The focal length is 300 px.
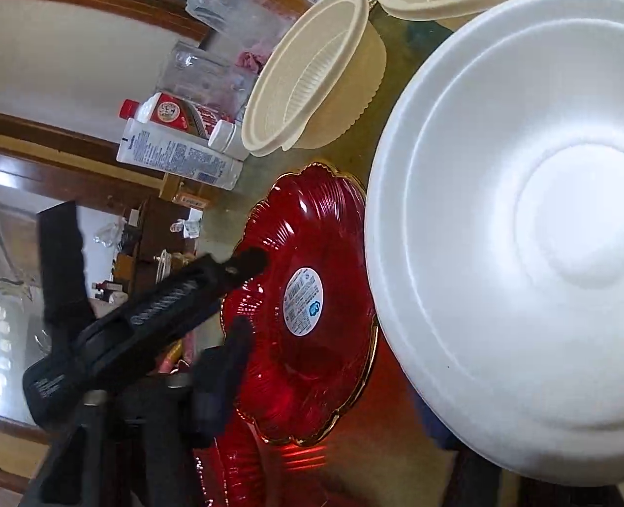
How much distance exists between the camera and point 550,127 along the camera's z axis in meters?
0.077

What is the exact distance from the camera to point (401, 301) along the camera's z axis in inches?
3.20

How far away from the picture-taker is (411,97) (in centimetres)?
8.5

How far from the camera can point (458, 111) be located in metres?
0.085

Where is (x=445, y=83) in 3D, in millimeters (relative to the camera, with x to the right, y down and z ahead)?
(43, -55, 80)

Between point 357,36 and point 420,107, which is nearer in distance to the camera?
point 420,107

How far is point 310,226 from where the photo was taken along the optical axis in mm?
184

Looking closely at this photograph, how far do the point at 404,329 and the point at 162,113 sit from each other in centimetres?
39.2

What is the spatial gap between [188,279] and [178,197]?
11.51 inches

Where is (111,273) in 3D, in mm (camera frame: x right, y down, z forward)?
(-909, 95, 1154)

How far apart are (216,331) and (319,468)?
24.6cm

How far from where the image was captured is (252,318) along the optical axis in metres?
0.211

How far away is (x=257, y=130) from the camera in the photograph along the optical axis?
8.79 inches

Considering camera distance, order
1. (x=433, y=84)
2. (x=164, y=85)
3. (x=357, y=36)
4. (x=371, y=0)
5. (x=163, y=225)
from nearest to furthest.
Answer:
(x=433, y=84)
(x=357, y=36)
(x=371, y=0)
(x=164, y=85)
(x=163, y=225)

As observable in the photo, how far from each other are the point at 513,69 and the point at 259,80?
223 mm

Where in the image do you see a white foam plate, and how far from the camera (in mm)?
(554,234), 80 mm

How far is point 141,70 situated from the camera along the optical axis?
121.3cm

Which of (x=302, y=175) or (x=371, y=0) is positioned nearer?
(x=302, y=175)
